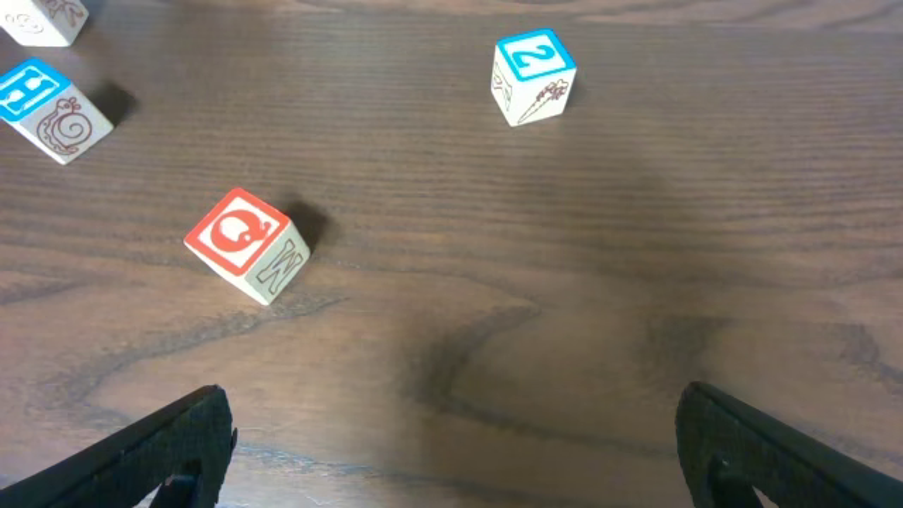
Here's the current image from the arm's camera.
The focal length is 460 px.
From the camera's viewpoint, the closer of the block @ column 246, row 240 and the cube @ column 534, row 68 is the block.
For the cube @ column 534, row 68, the width is 4.2 centimetres.
From the image, the width of the block @ column 246, row 240 is estimated at 4.1 centimetres.
